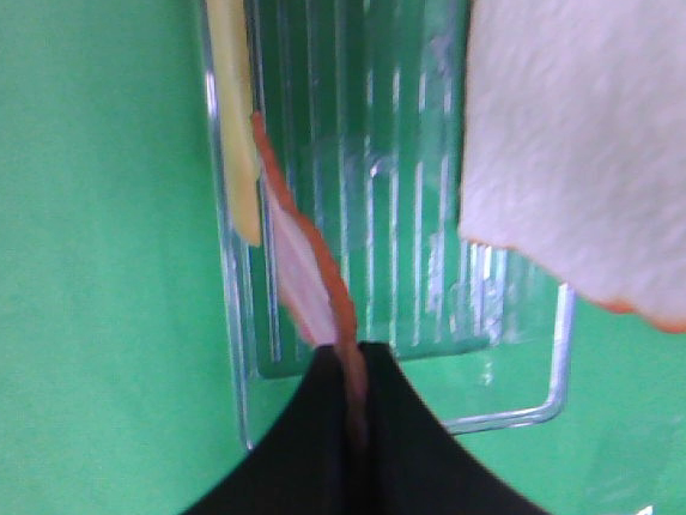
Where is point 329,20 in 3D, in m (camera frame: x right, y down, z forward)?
(-0.005, -0.090, 0.223)

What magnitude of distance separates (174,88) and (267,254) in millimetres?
77

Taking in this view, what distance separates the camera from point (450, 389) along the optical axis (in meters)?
0.296

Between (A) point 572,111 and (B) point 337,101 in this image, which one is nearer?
(A) point 572,111

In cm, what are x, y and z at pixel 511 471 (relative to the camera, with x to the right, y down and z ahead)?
(8.9, 11.3, 32.0)

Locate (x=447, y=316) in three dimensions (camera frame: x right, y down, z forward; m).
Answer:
(0.049, 0.028, 0.281)

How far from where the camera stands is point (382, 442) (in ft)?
0.273

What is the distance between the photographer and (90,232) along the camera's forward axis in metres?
0.238

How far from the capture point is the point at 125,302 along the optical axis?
25.0 cm

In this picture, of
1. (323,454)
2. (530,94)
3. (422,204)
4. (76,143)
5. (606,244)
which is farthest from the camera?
(422,204)

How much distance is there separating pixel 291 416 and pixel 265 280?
0.170m

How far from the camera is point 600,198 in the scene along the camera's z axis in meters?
0.178

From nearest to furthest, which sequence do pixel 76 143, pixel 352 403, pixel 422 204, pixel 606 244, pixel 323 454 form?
pixel 323 454 < pixel 352 403 < pixel 606 244 < pixel 76 143 < pixel 422 204

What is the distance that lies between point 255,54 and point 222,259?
0.085m

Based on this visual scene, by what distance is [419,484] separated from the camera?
0.072 m

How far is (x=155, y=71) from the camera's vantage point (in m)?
0.219

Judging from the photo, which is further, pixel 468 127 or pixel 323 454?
pixel 468 127

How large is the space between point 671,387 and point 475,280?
0.444 ft

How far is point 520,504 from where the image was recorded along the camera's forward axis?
0.067 m

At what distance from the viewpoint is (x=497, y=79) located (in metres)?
0.216

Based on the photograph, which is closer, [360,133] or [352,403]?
[352,403]

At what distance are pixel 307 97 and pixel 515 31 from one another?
8.1cm

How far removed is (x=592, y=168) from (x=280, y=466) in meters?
0.143
